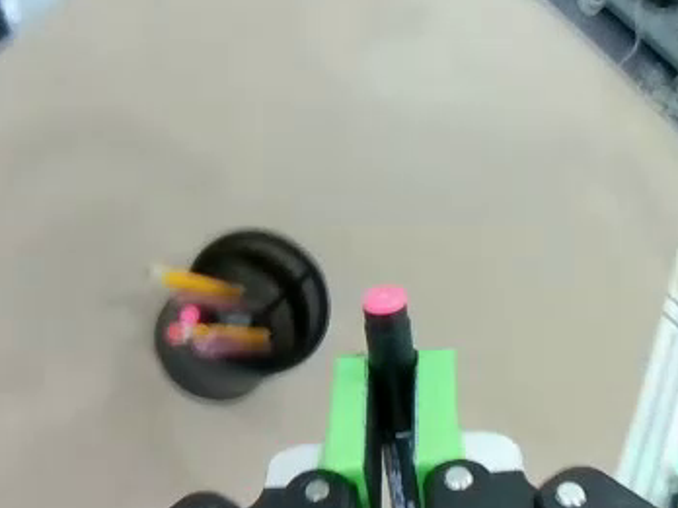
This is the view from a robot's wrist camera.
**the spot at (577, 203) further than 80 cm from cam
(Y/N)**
N

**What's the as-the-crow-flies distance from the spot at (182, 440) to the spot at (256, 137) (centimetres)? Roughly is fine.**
23

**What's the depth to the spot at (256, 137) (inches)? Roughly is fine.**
21

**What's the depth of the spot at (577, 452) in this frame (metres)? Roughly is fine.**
0.56

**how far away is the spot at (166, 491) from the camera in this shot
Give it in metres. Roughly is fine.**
0.42

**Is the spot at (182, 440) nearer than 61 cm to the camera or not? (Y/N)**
Y

